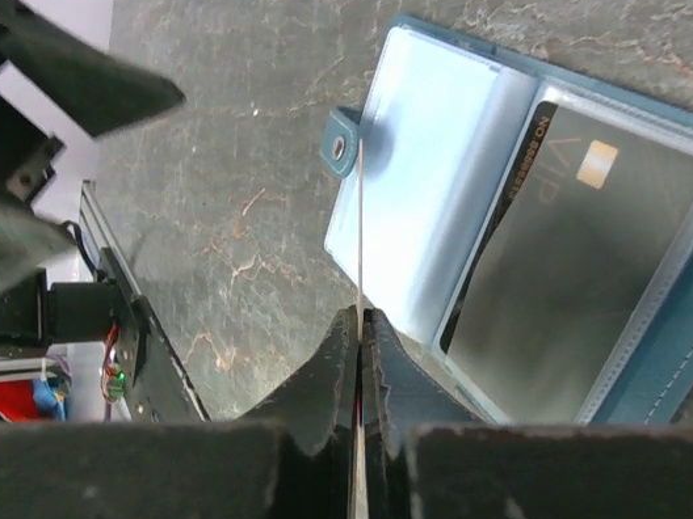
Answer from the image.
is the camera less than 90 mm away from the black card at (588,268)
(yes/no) No
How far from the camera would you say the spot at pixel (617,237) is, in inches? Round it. 5 in from the camera.
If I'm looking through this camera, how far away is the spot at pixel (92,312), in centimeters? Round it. Its depth is about 57 cm.
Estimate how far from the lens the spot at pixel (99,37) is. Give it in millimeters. Depth: 750 mm.
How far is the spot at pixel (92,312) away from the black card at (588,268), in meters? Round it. They're about 0.53 m apart.
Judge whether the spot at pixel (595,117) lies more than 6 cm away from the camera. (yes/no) Yes
